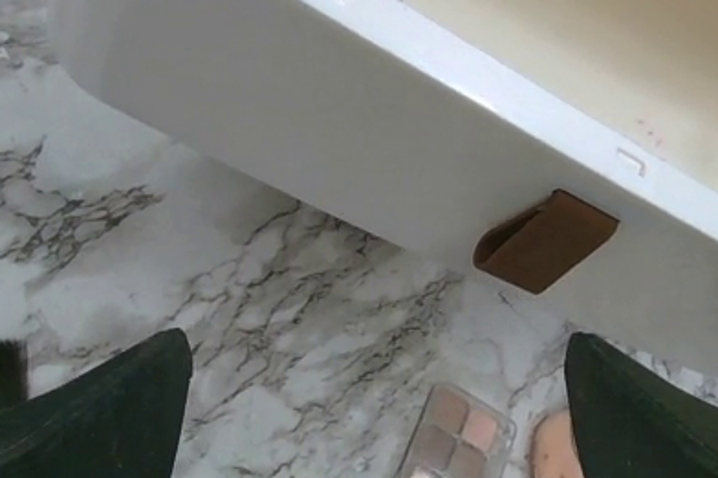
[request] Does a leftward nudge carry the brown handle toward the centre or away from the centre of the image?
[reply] Toward the centre.
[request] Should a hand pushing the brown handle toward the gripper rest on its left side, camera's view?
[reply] No.
